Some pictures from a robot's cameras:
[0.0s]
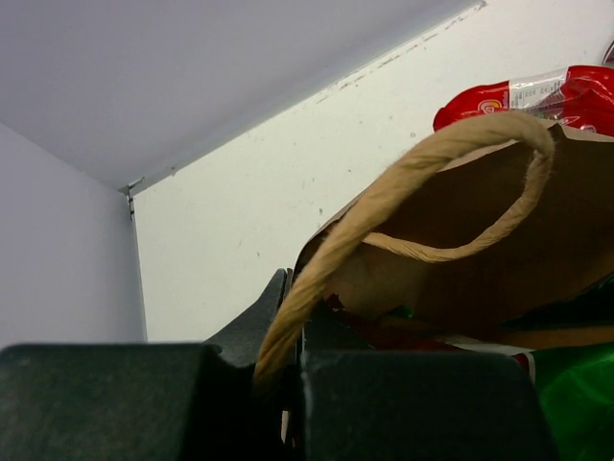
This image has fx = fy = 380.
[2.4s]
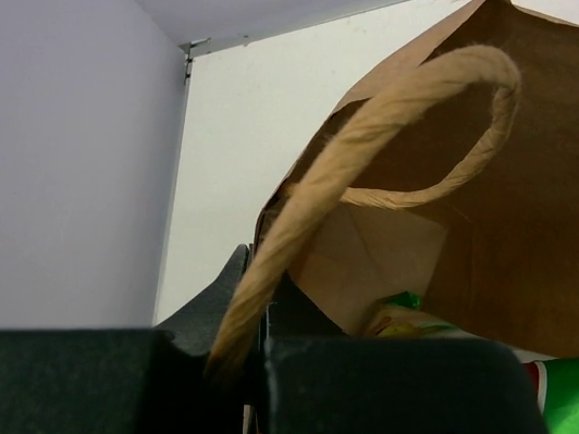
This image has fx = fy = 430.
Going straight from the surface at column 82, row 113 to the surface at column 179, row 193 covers 6.0 in.
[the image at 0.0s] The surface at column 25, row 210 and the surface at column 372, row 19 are 22.5 in apart.
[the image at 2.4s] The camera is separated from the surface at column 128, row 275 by 21.1 in.
